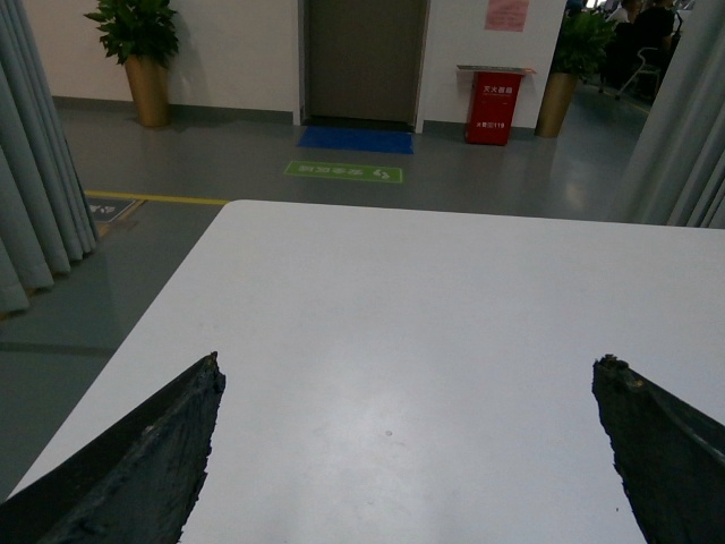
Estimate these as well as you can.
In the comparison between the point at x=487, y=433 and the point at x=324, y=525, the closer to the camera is the point at x=324, y=525.
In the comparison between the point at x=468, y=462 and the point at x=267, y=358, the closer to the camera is the point at x=468, y=462.
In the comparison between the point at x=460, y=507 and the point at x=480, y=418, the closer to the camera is the point at x=460, y=507.
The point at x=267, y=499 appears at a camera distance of 29.6 cm.
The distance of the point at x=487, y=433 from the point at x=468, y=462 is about 3.5 cm.
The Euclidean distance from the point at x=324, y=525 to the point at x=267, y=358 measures 17.4 cm.
